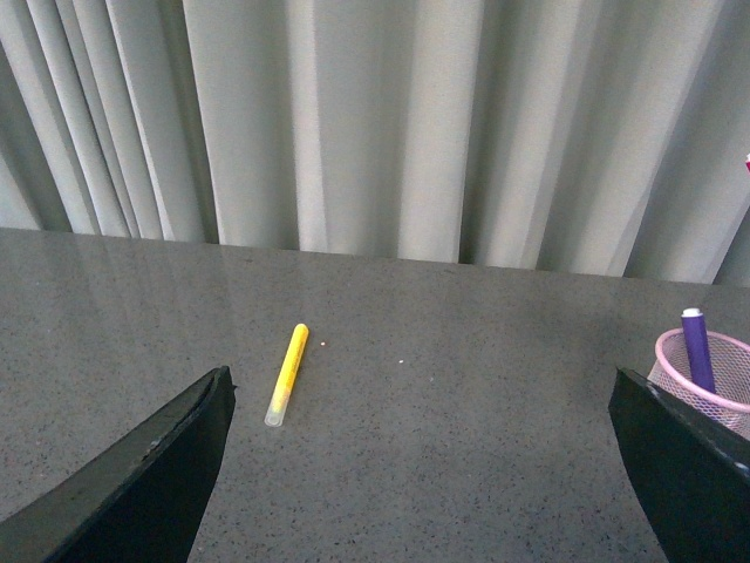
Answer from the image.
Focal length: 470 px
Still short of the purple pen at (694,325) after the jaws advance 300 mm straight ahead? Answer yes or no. No.
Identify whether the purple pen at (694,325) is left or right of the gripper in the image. Aligning the TCP with the purple pen at (694,325) requires a shift to the right.
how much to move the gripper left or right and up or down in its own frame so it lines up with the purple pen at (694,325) The in-plane displacement from the gripper axis to the purple pen at (694,325) amounts to 247 mm right and 141 mm down.
